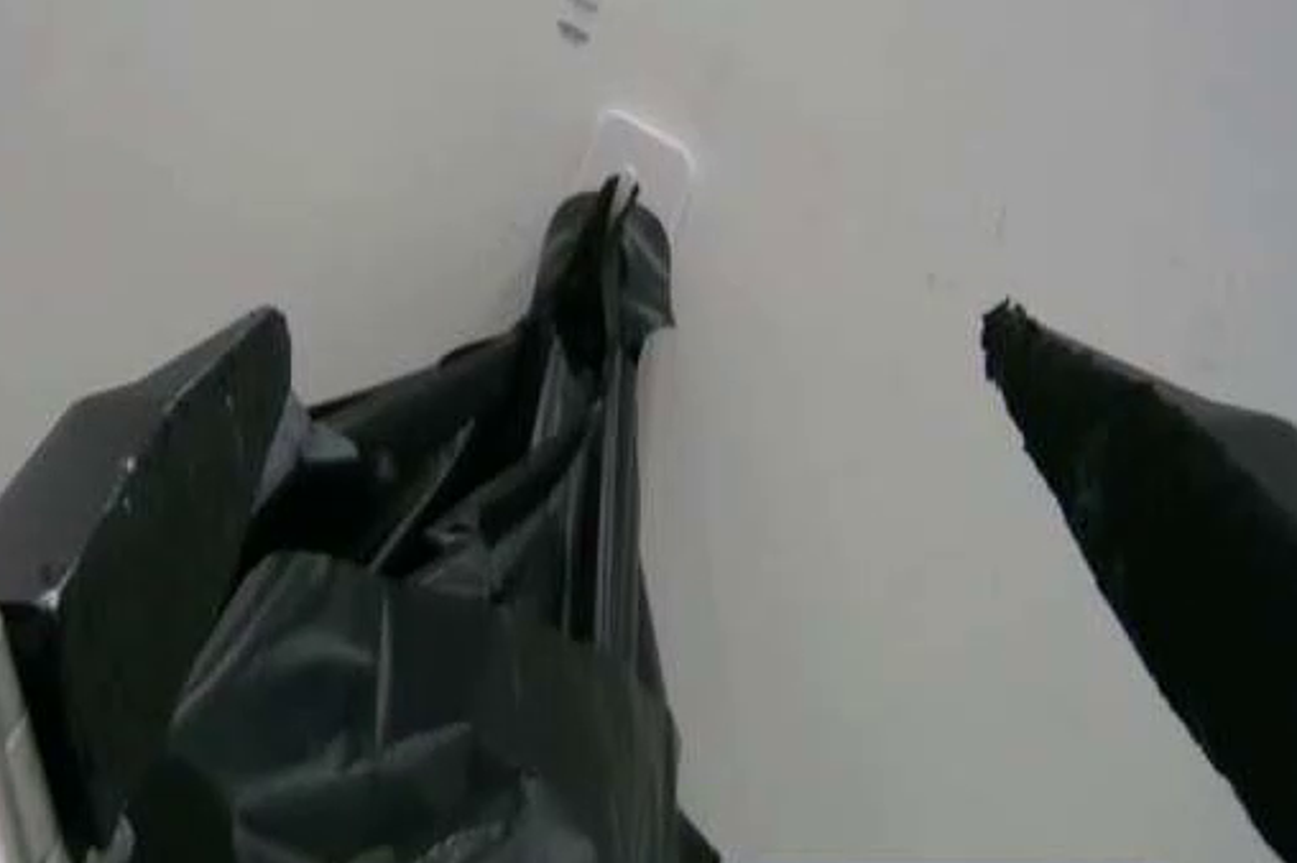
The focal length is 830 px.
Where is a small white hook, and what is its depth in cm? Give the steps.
Pixel: (647, 167)
Opposite edges: (590, 147), (688, 196)
Size in pixels = sqrt((688 - 590)**2 + (196 - 147)**2) = 110 px
Physical size ~ 5.1 cm
Depth = focal length * physical size / size in pixels = 830 * 5.1 / 110 = 38.5 cm
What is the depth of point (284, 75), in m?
0.421
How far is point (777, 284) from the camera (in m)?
0.391
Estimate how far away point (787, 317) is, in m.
0.389
